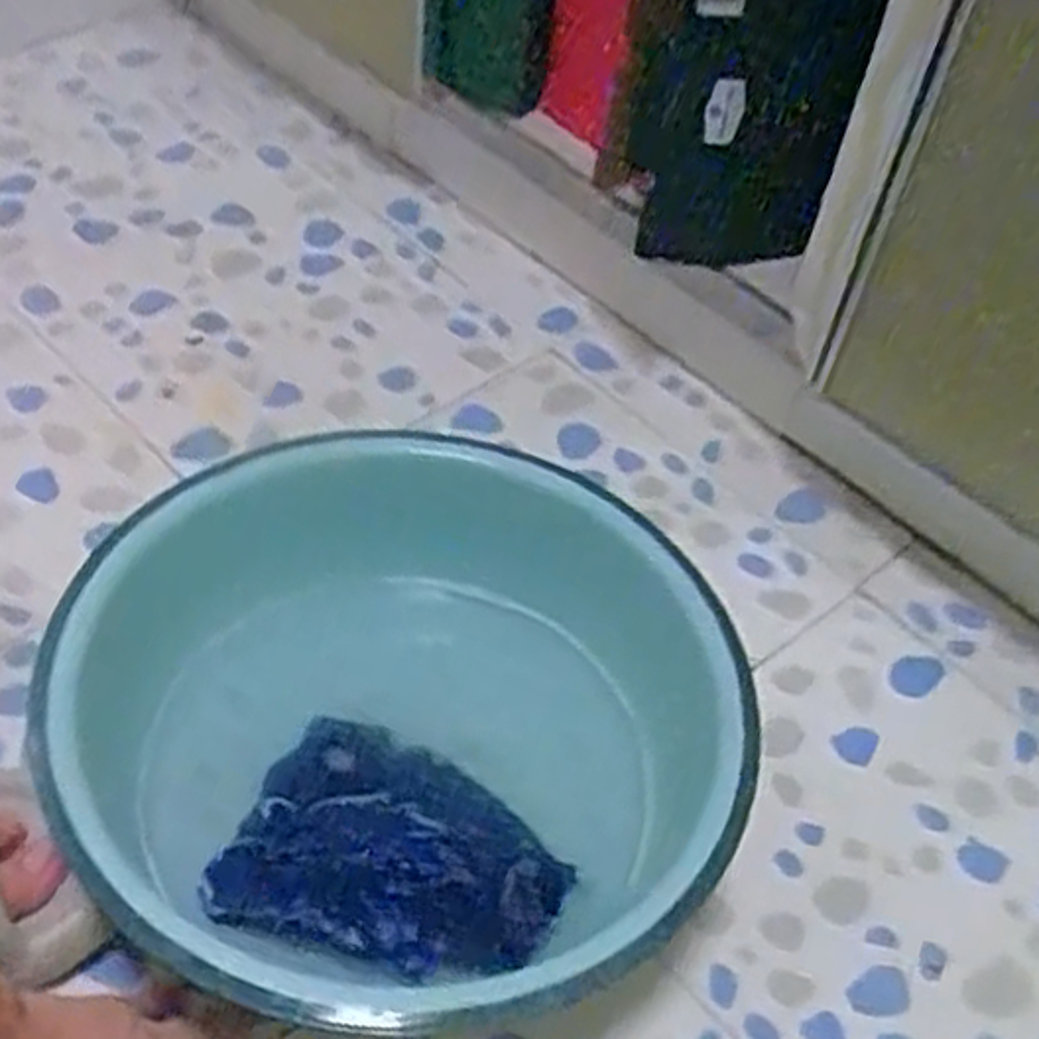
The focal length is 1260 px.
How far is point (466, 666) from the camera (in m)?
0.590
